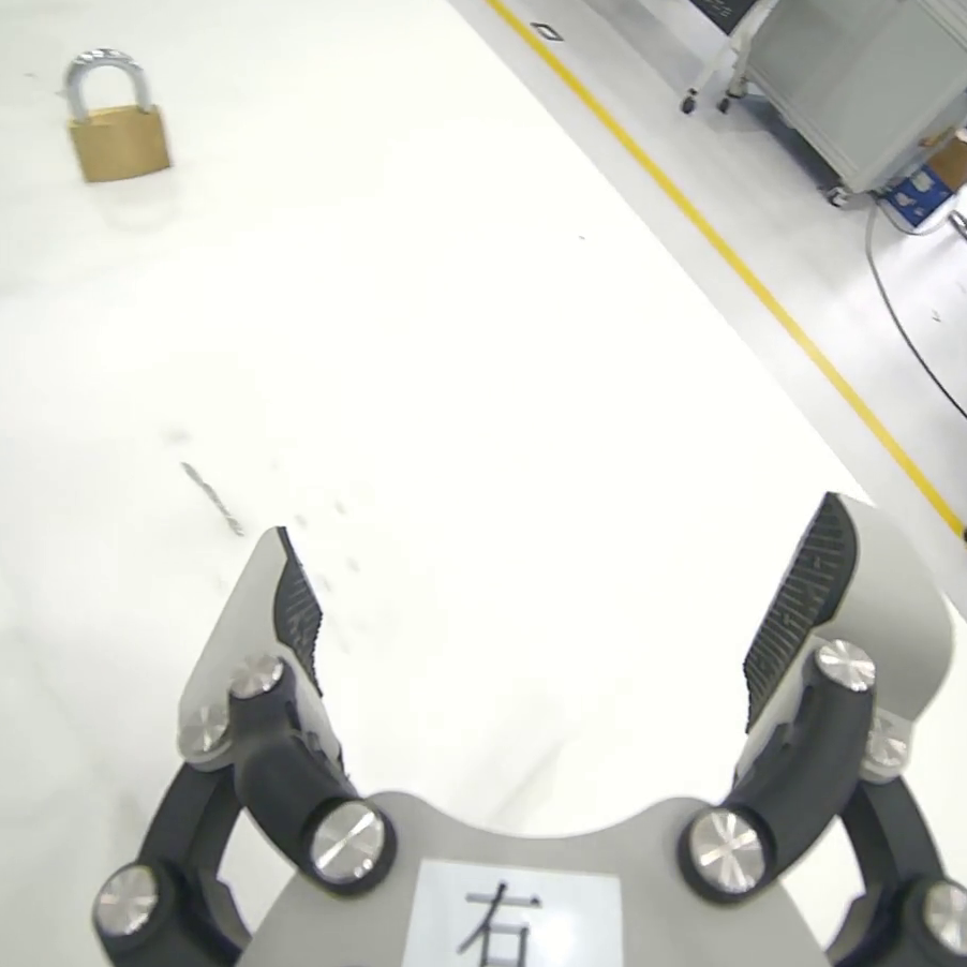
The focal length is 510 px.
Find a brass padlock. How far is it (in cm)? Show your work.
Position in the image: (119, 144)
Edges: (100, 50), (126, 178)
Apparent size = √((126 − 100)² + (178 − 50)²) = 131 px
True size ≈ 5.8 cm
Depth = focal length × true size ÷ apparent size = 510 × 5.8 ÷ 131 = 22.6 cm
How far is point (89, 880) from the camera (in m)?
0.152
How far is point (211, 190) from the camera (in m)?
0.275
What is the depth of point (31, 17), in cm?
28.4
